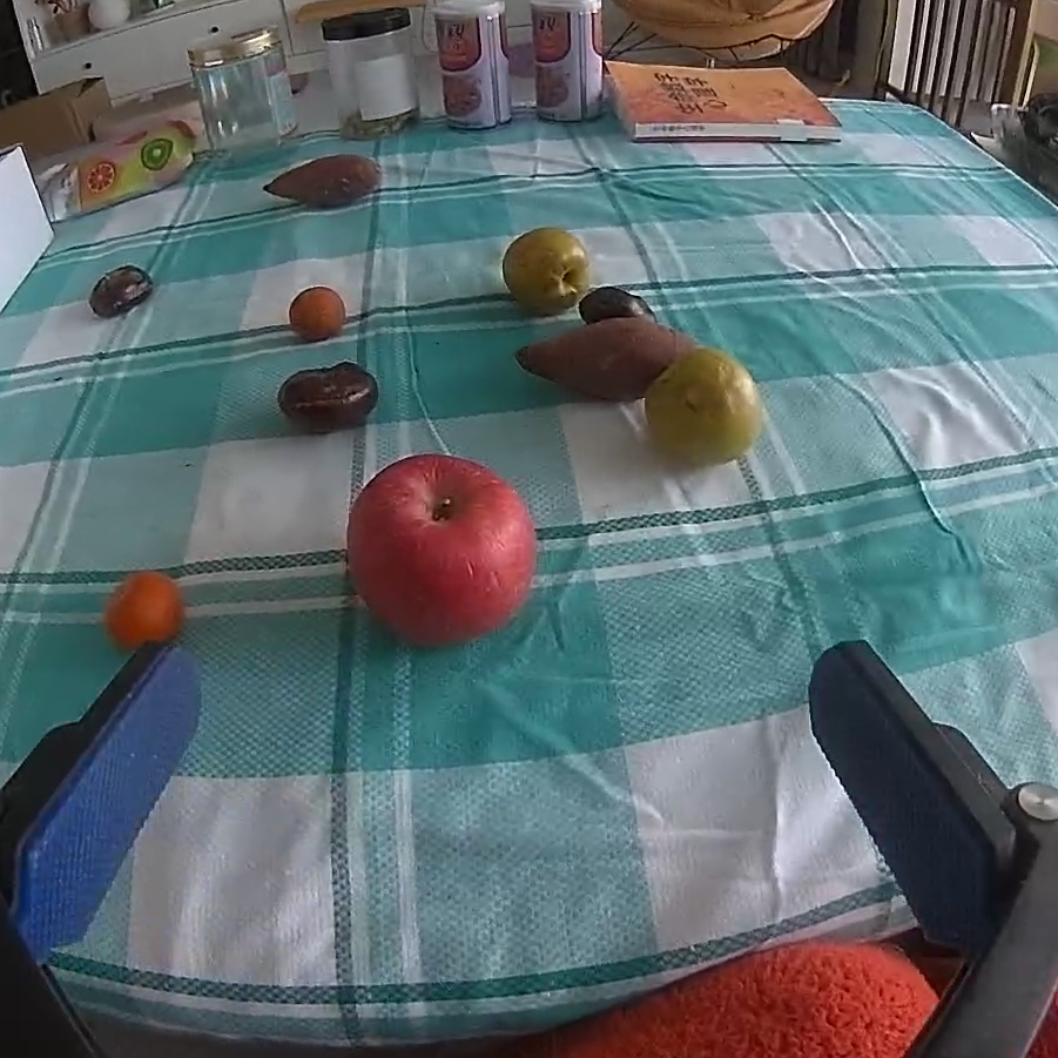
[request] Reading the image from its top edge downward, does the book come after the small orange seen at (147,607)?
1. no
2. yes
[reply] 1
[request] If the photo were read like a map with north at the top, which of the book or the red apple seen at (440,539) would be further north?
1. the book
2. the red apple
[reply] 1
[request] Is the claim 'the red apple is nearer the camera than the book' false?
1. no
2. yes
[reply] 1
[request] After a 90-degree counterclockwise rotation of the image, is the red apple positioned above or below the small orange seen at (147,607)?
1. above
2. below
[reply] 1
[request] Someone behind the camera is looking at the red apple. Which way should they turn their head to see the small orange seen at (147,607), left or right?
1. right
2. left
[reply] 2
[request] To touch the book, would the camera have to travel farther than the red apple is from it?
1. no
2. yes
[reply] 2
